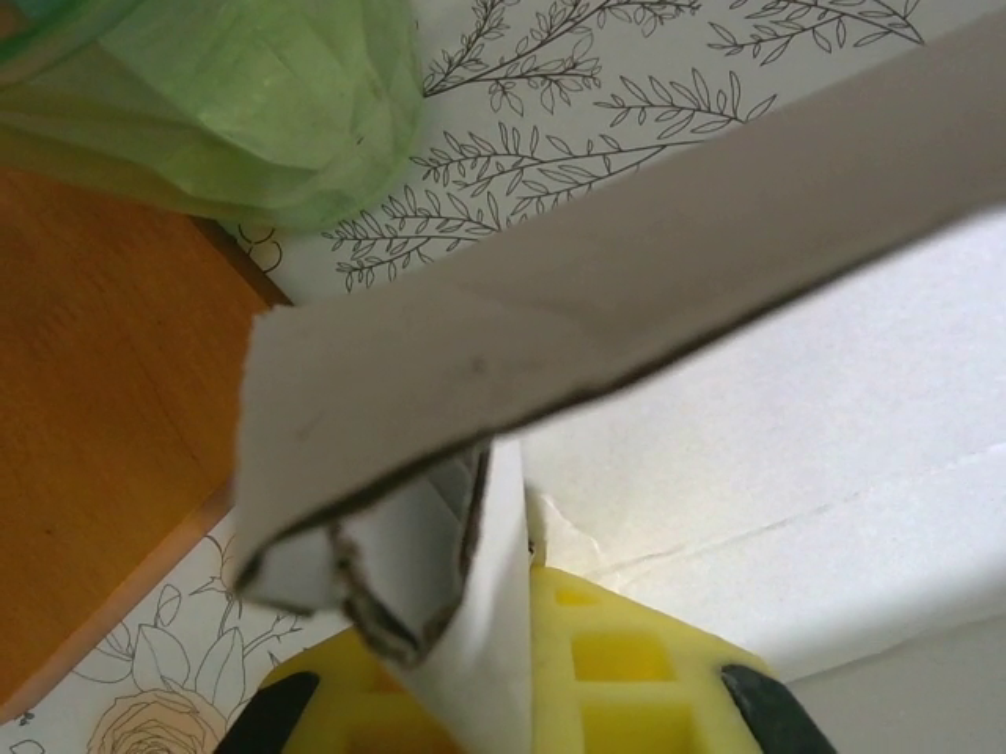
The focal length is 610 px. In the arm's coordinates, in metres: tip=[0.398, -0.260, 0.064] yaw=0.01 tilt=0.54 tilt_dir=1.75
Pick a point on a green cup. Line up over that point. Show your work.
Green cup: at (242, 110)
Where the gripper would land: (539, 545)
Offset right in the picture ≈ -0.033 m
Offset up in the picture ≈ 0.069 m
Picture right, in the arm's axes = (cos(yaw), sin(yaw)) = (cos(0.01), sin(0.01)) = (1.000, 0.010)
Picture up, in the arm's axes = (-sin(yaw), cos(yaw)) = (-0.010, 1.000)
Move = offset right × picture right + offset up × picture up = -0.033 × (1.000, 0.010) + 0.069 × (-0.010, 1.000) = (-0.034, 0.069) m
Target = tip + move = (0.398, -0.260) + (-0.034, 0.069) = (0.364, -0.191) m
Distance to move = √((-0.034)² + 0.069²) = 0.077 m
Already lined up (within 0.02 m)? 0.077 ≥ 0.02, so no
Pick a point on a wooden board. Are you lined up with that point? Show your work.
Wooden board: at (128, 310)
Where the gripper would land: (539, 545)
Offset right in the picture ≈ -0.088 m
Offset up in the picture ≈ 0.053 m
Picture right, in the arm's axes = (cos(yaw), sin(yaw)) = (cos(0.01), sin(0.01)) = (1.000, 0.010)
Picture up, in the arm's axes = (-sin(yaw), cos(yaw)) = (-0.010, 1.000)
Move = offset right × picture right + offset up × picture up = -0.088 × (1.000, 0.010) + 0.053 × (-0.010, 1.000) = (-0.089, 0.052) m
Target = tip + move = (0.398, -0.260) + (-0.089, 0.052) = (0.309, -0.208) m
Distance to move = √((-0.089)² + 0.052²) = 0.103 m
Lined up (within 0.02 m)? 0.103 ≥ 0.02, so no
